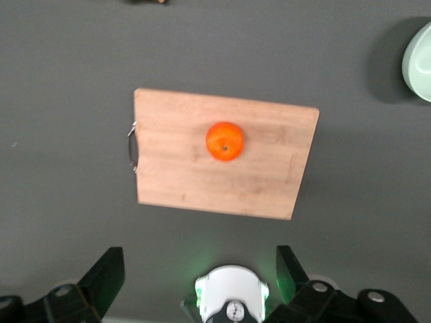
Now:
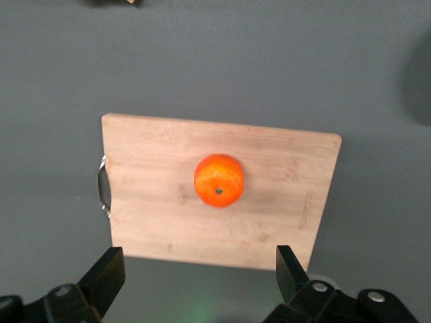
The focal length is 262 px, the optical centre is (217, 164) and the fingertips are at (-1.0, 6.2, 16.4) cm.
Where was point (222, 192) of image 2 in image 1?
[227, 149]
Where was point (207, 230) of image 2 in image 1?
[214, 183]
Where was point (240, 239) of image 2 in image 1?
[239, 191]
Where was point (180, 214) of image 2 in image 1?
[193, 169]
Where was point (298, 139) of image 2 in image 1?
[286, 111]
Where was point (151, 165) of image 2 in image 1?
[172, 130]
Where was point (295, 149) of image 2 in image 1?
[284, 119]
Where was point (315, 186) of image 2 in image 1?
[298, 149]
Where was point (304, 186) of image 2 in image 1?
[290, 148]
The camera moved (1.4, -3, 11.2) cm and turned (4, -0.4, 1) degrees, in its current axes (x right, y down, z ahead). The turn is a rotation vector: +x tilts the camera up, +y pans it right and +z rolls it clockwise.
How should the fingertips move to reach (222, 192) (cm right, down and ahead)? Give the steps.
In image 1: (227, 149)
Lens distortion: small
Corrected for the turn = (227, 149) rotated by (-4, 0.4, -1) degrees = (229, 167)
Shift in y = 167 - 192 = -25 px
Pixels from centre = 167 - 164 = 3 px
Depth = (focal length · move down - pixels from centre · move ahead) / shift = (262 · (-3) - 3 · 11.2) / (-25) = (-786 - 33.6) / (-25) = -819.6 / (-25) = 32.8 cm
Right of the camera = (x - centre x) · depth / focal length = (222 - 217) · 32.8 / 262 = 0.6 cm
Down from the camera = (y - centre y) · depth / focal length = (192 - 164) · 32.8 / 262 = 3.5 cm
From the fingertips = (right, down, depth) - fingertips = (0.6, 3.5, 32.8) - (-1.0, 6.2, 16.4) = (1.6, -2.7, 16.4) cm
Between the fingers? no
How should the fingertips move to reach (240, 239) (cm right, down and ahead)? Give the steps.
In image 1: (239, 191)
Lens distortion: small
Corrected for the turn = (239, 191) rotated by (-4, 0.4, -1) degrees = (242, 209)
Shift in y = 209 - 239 = -30 px
Pixels from centre = 209 - 164 = 45 px
Depth = (focal length · move down - pixels from centre · move ahead) / shift = (262 · (-3) - 45 · 11.2) / (-30) = (-786 - 504) / (-30) = -1290 / (-30) = 43.0 cm
Right of the camera ≈ 3.8 cm
Down from the camera ≈ 12.5 cm
From the fingertips = (right, down, depth) - fingertips = (3.8, 12.5, 43.0) - (-1.0, 6.2, 16.4) = (4.8, 6.3, 26.6) cm
Between the fingers? no
